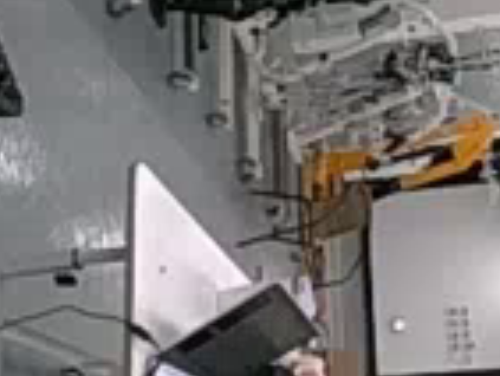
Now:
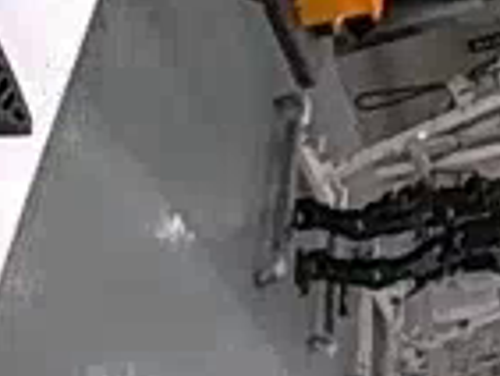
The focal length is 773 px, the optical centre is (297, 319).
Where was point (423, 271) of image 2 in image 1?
[285, 0]
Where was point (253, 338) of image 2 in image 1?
[111, 75]
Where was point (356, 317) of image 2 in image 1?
[215, 50]
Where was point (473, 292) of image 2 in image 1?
[334, 23]
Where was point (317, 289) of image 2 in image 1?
[174, 20]
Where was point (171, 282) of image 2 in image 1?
[19, 13]
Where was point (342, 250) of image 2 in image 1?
out of view
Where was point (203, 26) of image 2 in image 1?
out of view
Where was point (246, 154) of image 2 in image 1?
out of view
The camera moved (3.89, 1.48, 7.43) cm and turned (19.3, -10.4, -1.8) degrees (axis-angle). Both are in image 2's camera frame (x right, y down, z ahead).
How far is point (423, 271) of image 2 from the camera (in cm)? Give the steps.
Same point in image 1: (285, 0)
Lens distortion: small
Corrected for the turn = (285, 0) rotated by (-19.3, 10.4, 1.8) degrees = (429, 277)
Shift in x = 429 - 423 = 6 px, too small to triangulate
Estimated depth: about 340.8 cm
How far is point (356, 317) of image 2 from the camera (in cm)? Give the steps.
Same point in image 1: (215, 50)
Lens distortion: small
Corrected for the turn = (215, 50) rotated by (-19.3, 10.4, 1.8) degrees = (362, 321)
Shift in x = 362 - 356 = 6 px, too small to triangulate
Estimated depth: about 436.7 cm
